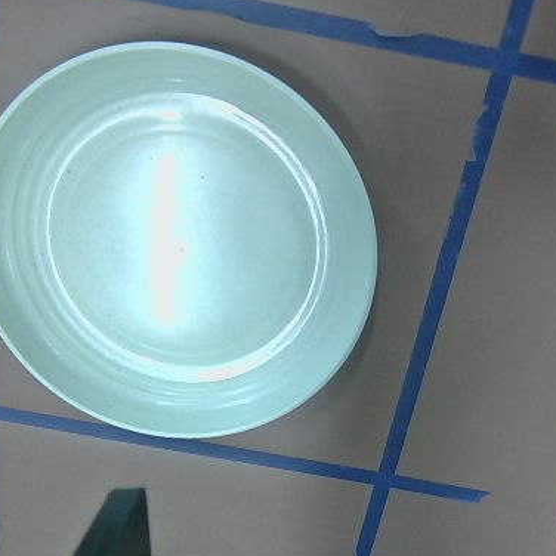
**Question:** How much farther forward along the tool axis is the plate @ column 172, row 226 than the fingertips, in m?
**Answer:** 0.202 m.

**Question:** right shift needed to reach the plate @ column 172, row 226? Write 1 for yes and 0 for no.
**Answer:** 0

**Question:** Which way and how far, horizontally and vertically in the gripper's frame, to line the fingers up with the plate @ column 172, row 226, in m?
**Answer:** Left: 0.082 m / up: 0.053 m.

